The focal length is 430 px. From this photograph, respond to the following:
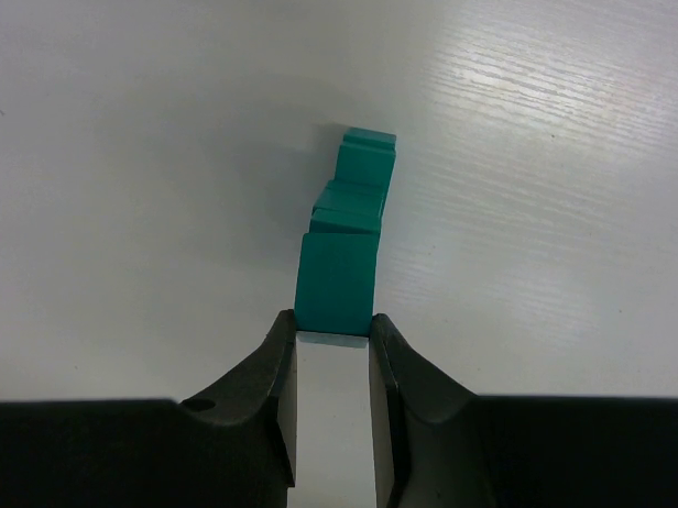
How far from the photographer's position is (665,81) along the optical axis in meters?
0.192

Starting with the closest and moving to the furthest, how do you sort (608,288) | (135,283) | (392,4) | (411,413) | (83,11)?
1. (411,413)
2. (392,4)
3. (83,11)
4. (608,288)
5. (135,283)

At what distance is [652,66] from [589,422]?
0.726 ft

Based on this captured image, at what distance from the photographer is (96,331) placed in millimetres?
303

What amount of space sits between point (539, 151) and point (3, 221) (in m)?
0.320

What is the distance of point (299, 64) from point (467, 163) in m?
0.097

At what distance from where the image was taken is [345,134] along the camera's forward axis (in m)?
0.202

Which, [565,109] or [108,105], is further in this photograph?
[108,105]

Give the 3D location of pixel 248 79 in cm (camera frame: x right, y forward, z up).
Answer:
(-4.6, 21.8, 8.8)

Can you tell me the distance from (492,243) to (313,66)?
5.17 inches

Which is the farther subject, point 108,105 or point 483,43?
point 108,105

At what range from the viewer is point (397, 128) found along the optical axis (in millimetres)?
217

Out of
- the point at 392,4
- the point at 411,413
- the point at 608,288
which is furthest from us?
the point at 608,288

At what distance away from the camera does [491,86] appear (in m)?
0.203

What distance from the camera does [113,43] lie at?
220 mm

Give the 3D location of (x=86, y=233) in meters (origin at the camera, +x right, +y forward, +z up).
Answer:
(-0.157, 0.270, 0.013)

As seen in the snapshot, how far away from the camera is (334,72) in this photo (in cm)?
21.1

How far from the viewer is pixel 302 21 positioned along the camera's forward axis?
0.667 ft

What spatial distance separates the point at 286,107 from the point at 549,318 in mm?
189

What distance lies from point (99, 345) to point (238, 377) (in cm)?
26.9

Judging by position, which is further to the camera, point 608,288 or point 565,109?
point 608,288

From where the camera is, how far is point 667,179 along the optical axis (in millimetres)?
208

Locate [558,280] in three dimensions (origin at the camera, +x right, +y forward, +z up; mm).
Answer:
(122, 238, -15)
